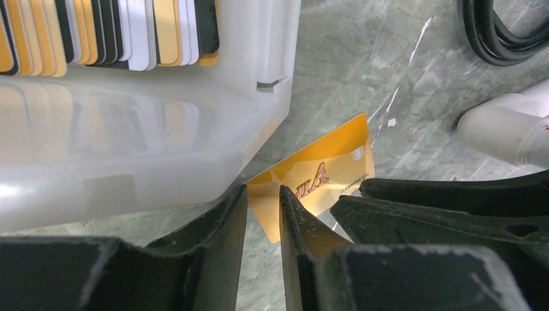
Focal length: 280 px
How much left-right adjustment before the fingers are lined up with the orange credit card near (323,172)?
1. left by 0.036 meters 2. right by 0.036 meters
2

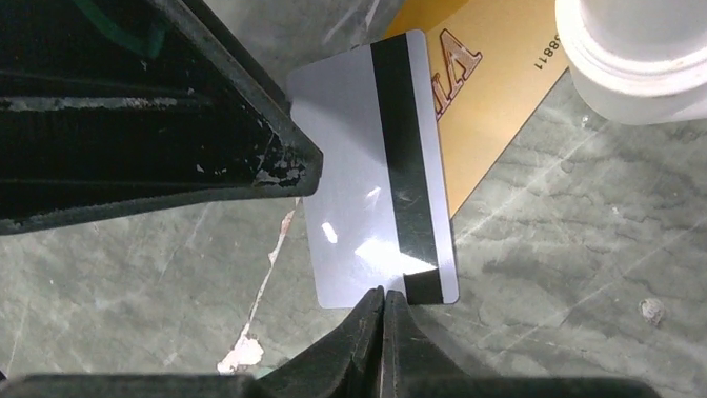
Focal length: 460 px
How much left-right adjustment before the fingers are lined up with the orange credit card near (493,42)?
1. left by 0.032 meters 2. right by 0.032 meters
2

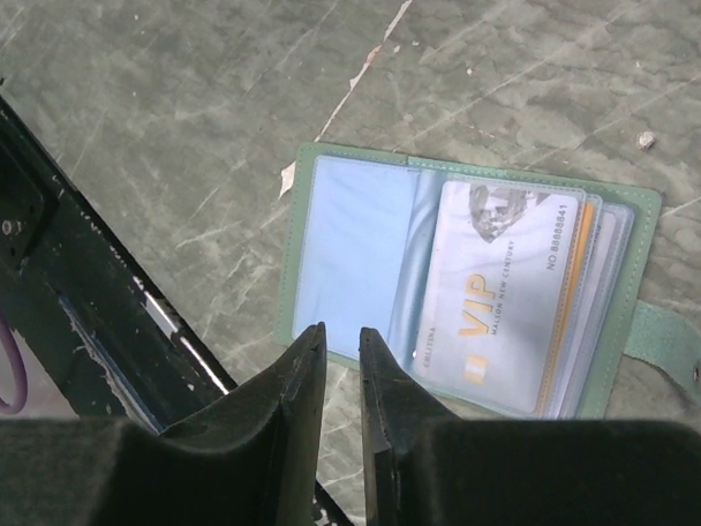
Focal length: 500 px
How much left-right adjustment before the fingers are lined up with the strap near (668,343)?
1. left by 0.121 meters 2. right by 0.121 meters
2

